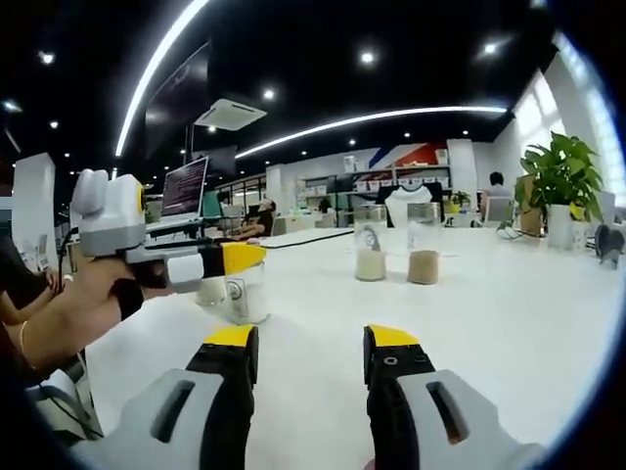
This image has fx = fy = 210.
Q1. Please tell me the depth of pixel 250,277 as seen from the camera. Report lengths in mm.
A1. 201mm

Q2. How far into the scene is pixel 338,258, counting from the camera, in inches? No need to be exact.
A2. 19in

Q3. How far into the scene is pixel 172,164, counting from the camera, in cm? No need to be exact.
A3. 433cm

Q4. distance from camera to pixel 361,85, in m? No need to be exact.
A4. 2.65m

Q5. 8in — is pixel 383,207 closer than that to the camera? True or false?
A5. false

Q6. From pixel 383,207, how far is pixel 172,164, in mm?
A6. 5807mm

